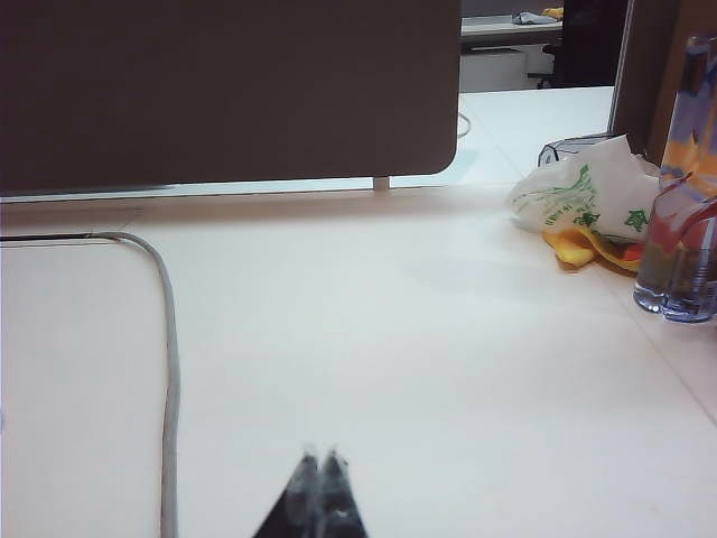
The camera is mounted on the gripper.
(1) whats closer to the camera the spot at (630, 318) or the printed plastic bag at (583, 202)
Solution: the spot at (630, 318)
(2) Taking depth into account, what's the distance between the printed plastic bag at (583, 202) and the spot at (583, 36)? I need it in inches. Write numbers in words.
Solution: ninety-five inches
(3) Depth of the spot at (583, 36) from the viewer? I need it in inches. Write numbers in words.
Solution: ninety-eight inches
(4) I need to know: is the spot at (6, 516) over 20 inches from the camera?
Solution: no
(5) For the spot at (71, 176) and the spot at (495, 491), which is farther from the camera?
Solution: the spot at (71, 176)
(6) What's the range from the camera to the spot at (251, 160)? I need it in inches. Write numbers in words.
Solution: twenty-six inches
